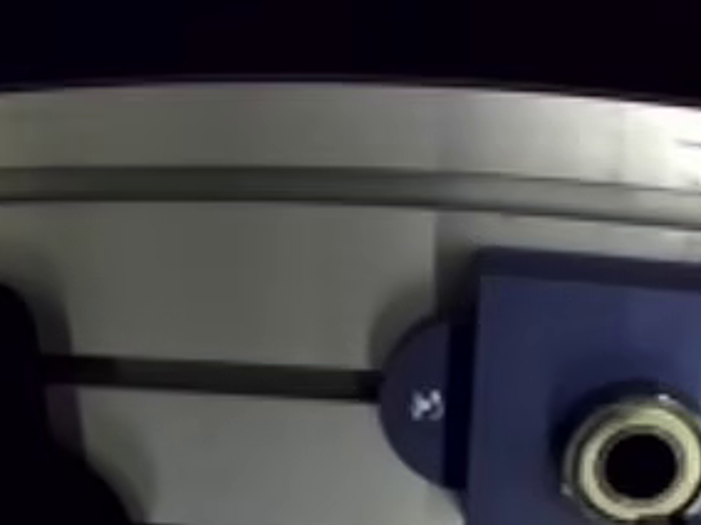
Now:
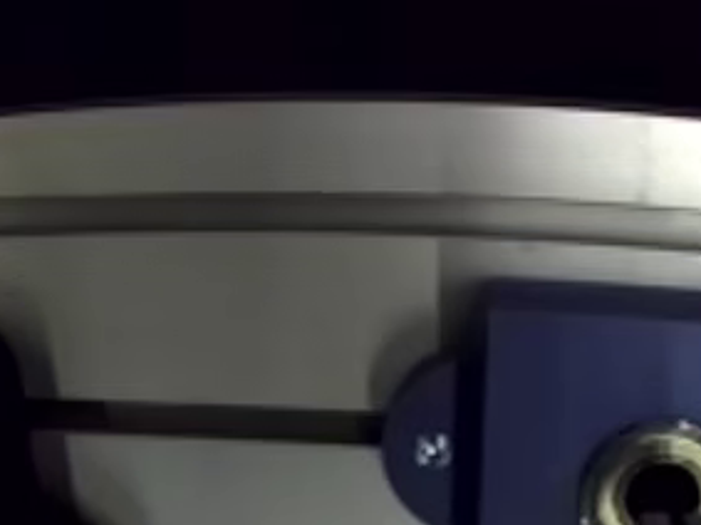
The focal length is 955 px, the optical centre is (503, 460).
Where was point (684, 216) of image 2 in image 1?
[657, 195]
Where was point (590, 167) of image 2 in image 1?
[569, 148]
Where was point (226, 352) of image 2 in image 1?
[233, 313]
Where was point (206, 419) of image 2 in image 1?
[212, 376]
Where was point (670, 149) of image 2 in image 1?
[643, 133]
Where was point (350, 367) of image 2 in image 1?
[350, 329]
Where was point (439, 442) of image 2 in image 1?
[433, 397]
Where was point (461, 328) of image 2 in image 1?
[455, 293]
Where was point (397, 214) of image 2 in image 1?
[395, 187]
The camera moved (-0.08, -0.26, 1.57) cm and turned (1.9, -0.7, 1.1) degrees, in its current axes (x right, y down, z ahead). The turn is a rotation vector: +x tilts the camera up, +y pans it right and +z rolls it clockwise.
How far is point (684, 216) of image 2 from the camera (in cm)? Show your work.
Same point in image 1: (657, 195)
Lens distortion: too large to triangulate
Depth by eye ≈ 19.8 cm
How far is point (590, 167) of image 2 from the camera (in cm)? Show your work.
Same point in image 1: (569, 148)
Lens distortion: too large to triangulate
Depth by eye ≈ 19.0 cm
